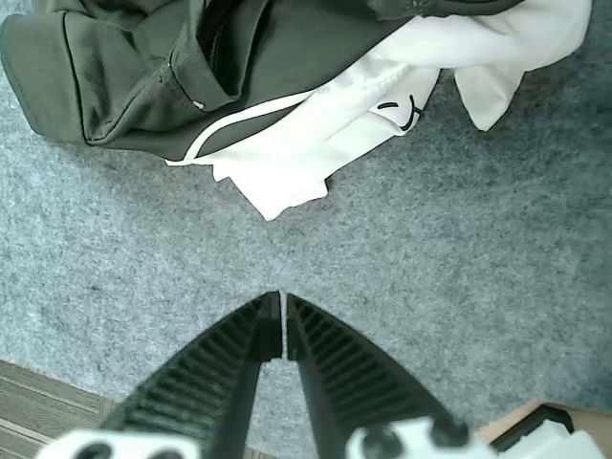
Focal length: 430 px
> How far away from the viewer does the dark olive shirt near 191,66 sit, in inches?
7.1 inches.
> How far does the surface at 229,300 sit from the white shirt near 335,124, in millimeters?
128 millimeters.
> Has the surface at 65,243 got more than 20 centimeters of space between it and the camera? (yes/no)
Yes.
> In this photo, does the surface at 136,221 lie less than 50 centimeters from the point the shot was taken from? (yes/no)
Yes.
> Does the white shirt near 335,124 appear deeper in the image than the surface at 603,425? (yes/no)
No.
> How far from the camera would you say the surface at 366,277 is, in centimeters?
24.4 centimeters.
